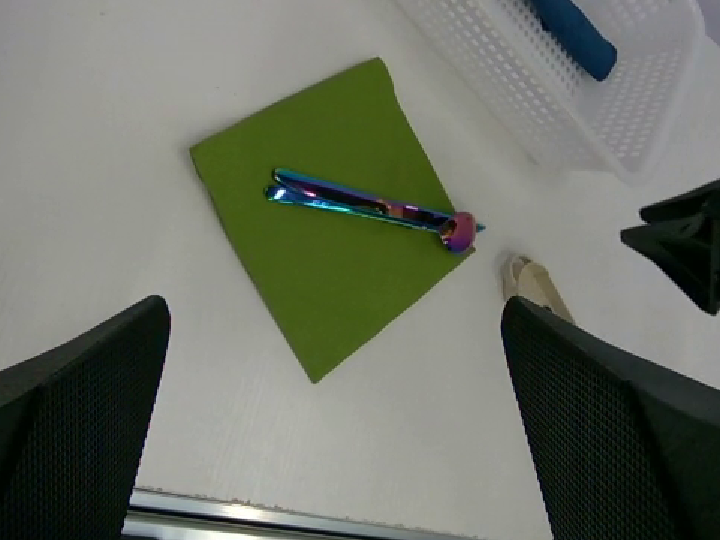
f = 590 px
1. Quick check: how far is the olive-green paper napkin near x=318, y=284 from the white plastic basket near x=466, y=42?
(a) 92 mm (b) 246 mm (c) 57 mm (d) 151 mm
b
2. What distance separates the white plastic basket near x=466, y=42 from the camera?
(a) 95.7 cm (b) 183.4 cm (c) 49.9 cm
c
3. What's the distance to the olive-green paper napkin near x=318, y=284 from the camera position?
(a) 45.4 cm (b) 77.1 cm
a
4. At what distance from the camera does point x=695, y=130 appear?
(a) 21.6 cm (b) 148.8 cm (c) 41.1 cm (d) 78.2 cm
d
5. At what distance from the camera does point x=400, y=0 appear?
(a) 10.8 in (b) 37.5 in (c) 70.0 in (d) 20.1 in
d
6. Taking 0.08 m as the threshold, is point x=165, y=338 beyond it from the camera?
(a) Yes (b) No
a
